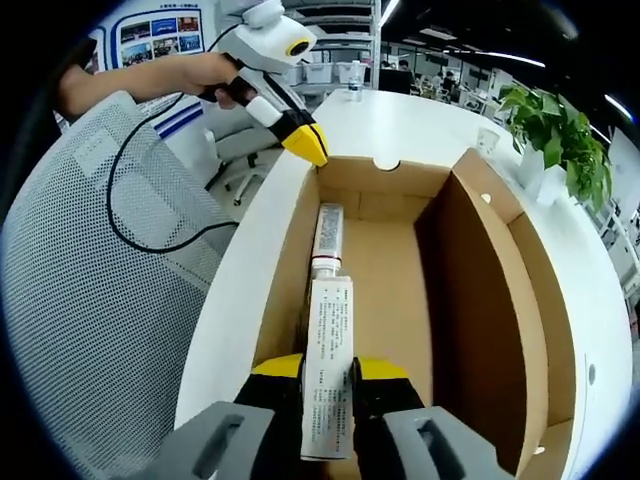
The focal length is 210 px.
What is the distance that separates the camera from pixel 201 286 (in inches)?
9.09

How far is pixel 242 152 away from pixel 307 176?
4.382 ft

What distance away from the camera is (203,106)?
1186mm

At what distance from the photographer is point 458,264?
174 mm

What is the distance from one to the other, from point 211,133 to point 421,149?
50.04 inches

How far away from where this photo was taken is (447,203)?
20.0cm

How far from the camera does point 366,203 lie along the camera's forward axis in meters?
0.242

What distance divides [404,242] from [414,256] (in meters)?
0.023

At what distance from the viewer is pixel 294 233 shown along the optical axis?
0.506 ft

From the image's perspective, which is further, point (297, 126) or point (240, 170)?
point (240, 170)

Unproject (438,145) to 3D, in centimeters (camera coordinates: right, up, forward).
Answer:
(29.1, 29.5, 44.7)

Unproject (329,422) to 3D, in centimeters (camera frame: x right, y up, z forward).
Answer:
(0.1, -8.5, 8.5)

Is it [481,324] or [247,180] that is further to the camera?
[247,180]

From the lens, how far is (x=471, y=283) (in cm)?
14.9

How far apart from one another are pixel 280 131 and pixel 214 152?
1.352m

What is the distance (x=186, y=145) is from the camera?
125.6 centimetres

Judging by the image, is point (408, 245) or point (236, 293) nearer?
point (236, 293)

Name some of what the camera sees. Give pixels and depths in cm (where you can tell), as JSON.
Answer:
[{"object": "paper cup", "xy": [487, 141], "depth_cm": 40.4}, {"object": "open cardboard shoe box", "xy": [400, 291], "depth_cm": 20.4}, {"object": "grey mesh chair", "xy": [90, 300]}, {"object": "potted plant", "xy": [560, 126]}, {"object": "white printed tube", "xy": [328, 232], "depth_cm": 21.5}]
